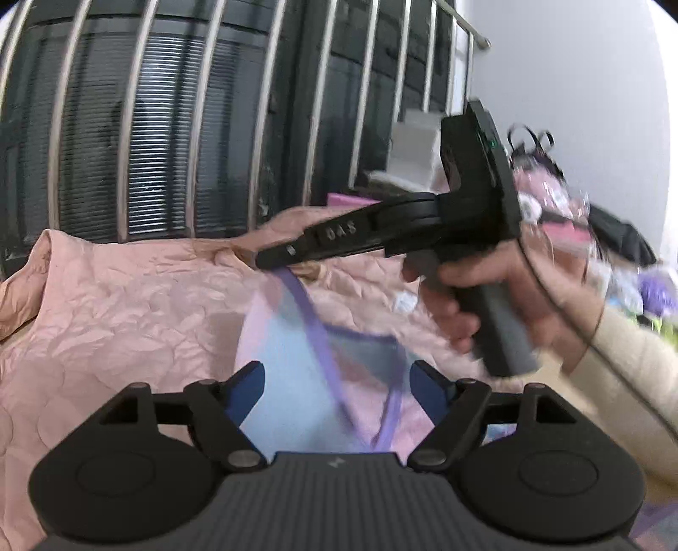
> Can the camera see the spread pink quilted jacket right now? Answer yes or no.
Yes.
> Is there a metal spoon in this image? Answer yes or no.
No.
